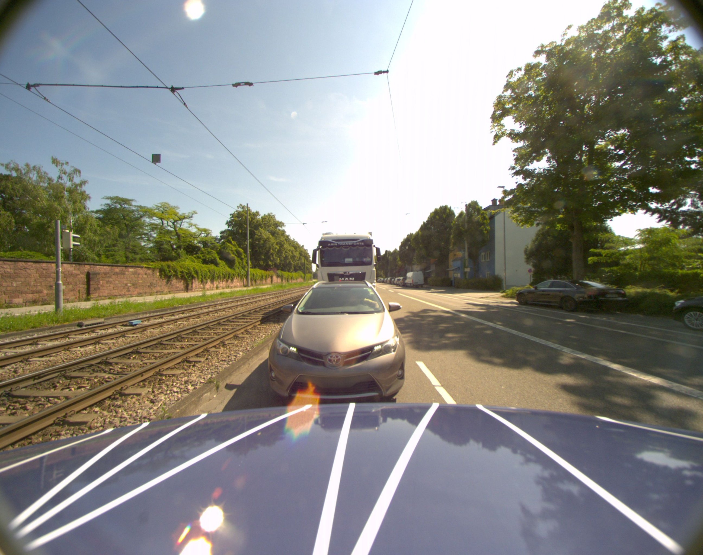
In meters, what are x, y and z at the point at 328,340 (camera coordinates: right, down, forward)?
(-0.30, 0.75, 3.08)

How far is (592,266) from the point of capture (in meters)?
17.9

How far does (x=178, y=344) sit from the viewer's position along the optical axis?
639 cm

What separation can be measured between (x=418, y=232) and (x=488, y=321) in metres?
46.0

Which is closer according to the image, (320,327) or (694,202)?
(320,327)

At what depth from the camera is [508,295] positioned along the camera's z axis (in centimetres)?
1876

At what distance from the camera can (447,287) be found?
120 feet

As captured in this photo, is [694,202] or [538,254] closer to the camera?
[538,254]

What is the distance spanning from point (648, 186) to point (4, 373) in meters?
22.7

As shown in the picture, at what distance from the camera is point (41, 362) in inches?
195

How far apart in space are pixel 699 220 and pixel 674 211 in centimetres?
166

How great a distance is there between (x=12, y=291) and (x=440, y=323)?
17576 millimetres

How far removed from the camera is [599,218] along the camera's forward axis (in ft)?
46.7

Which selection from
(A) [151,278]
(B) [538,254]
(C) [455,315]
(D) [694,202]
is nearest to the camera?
(C) [455,315]

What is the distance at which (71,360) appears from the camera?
512cm

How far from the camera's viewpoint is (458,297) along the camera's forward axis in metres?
20.1

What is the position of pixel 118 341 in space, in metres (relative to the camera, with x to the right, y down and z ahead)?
(-6.20, 1.63, 6.54)

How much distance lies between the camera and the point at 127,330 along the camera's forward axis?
8221mm

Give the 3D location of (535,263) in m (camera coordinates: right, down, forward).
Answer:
(15.79, -1.45, 21.38)

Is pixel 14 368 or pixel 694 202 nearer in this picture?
pixel 14 368

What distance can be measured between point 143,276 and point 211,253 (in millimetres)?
10407

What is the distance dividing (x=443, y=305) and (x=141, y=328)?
43.5 feet

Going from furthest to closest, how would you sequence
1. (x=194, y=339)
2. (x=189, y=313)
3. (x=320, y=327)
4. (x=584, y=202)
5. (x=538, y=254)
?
(x=538, y=254) → (x=584, y=202) → (x=189, y=313) → (x=194, y=339) → (x=320, y=327)
